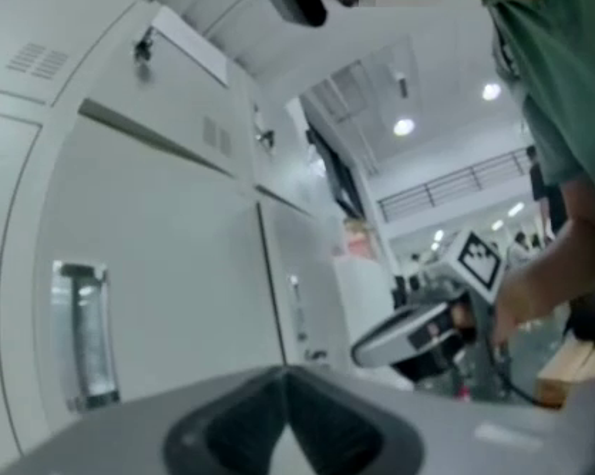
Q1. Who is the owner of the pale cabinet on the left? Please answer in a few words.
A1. The photo cannot show that.

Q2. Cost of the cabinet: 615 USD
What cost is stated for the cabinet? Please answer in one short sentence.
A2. The stated cost of the cabinet is 615 USD.

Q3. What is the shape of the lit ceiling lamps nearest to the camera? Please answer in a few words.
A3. Round.

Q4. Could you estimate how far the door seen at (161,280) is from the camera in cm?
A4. 18.5 cm

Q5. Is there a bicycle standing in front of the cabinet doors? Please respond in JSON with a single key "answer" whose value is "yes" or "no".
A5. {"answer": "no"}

